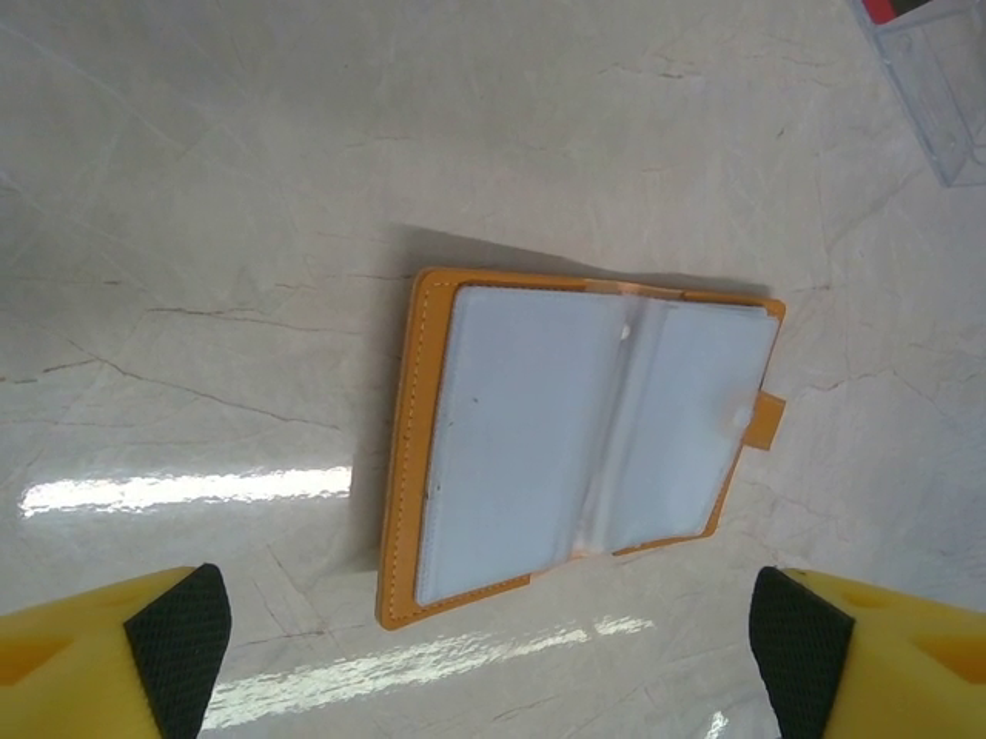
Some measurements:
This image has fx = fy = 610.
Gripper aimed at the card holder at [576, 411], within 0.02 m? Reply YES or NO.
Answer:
NO
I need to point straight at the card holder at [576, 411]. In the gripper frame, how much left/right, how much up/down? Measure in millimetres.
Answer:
Move the gripper 29 mm right and 23 mm down.
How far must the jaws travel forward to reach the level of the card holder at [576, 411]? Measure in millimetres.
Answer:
Something like 98 mm.
